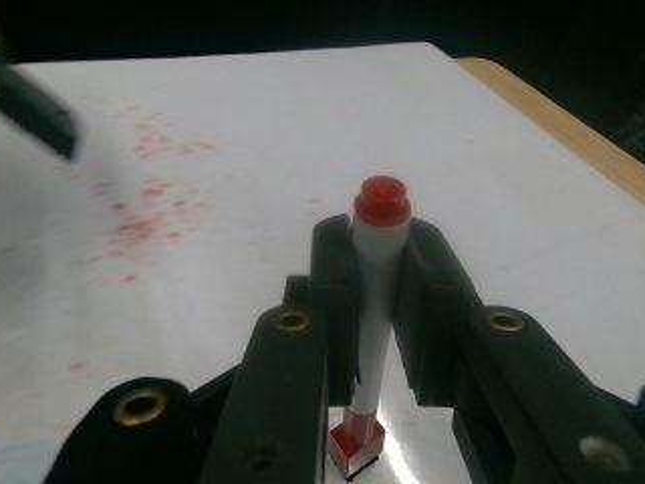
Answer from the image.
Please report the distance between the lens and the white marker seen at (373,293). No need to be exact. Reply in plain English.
Looking through the camera, the white marker seen at (373,293) is about 93 millimetres away.
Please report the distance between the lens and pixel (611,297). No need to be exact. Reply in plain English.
Looking through the camera, pixel (611,297) is about 242 millimetres away.
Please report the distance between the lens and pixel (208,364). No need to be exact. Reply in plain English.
Looking through the camera, pixel (208,364) is about 182 millimetres away.
